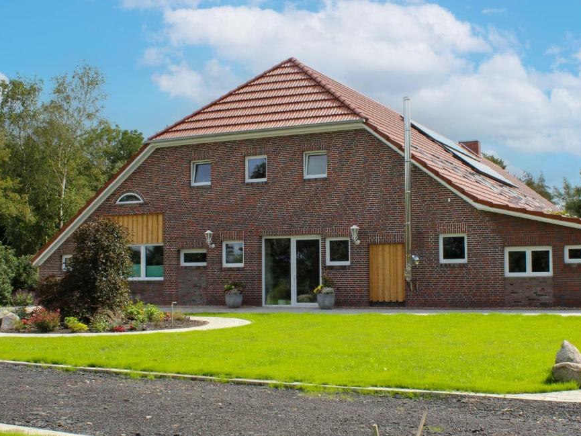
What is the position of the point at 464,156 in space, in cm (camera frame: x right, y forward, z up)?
(690, 2832, 242)

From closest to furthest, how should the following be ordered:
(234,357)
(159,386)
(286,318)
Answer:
1. (159,386)
2. (234,357)
3. (286,318)

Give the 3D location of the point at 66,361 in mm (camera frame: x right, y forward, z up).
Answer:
(-3334, 10762, -2144)

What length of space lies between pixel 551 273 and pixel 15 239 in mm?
32837

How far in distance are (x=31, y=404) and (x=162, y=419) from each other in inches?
69.9

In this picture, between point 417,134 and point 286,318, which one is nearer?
point 286,318

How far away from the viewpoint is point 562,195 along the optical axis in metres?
74.4

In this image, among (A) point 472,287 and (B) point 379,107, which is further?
(B) point 379,107

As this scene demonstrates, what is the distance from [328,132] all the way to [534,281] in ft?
25.4

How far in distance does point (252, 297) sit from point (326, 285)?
9.27 feet

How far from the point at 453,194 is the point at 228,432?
1569cm

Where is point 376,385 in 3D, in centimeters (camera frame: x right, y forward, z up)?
(100, 829, -194)

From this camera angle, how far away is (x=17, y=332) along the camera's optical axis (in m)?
16.2

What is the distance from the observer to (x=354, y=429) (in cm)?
628

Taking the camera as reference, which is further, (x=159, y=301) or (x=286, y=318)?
(x=159, y=301)

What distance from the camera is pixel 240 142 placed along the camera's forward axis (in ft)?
79.4

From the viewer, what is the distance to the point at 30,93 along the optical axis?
141 feet

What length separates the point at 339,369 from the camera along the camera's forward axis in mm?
9381

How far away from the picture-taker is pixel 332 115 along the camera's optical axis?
22.9m

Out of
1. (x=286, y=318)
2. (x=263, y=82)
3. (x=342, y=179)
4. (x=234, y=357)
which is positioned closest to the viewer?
(x=234, y=357)

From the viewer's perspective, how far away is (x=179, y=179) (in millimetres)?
25083

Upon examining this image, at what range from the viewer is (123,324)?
16.6 meters

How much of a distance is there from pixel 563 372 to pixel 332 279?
1427cm
